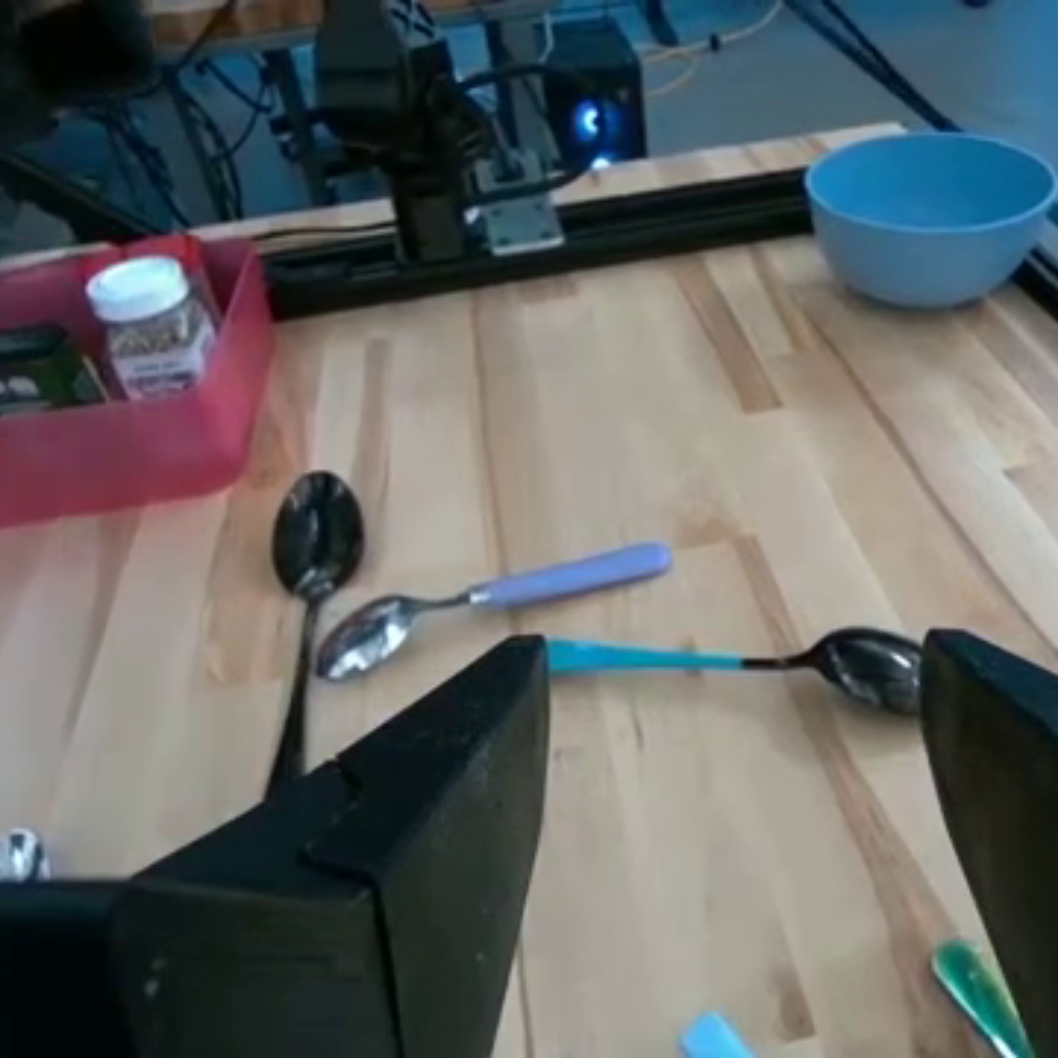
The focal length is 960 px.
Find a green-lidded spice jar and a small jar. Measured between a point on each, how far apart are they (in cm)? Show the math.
Green-lidded spice jar: at (19, 371), depth ≈ 48.6 cm
Small jar: at (145, 298), depth ≈ 46.6 cm
Gap in the image plane ≈ 8.3 cm
Depth gap = 48.6 - 46.6 = 2.0 cm
Distance = √(gap in the image plane² + depth gap²) = √(8.3² + 2.0²) = 8.5 cm
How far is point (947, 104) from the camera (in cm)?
331.2
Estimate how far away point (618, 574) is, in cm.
43.5
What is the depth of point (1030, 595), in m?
0.418
